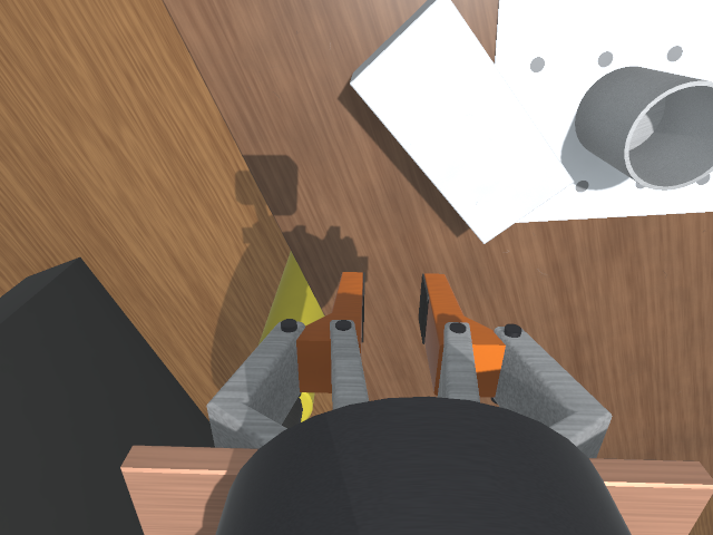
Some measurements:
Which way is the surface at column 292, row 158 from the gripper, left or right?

Left

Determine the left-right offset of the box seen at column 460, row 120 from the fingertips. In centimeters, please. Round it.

Right 6 centimeters

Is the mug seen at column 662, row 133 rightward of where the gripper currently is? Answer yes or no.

Yes

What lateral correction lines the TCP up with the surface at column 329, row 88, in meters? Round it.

Left 0.04 meters

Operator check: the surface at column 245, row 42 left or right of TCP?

Left

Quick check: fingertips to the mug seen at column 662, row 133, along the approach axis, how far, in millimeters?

255 millimeters

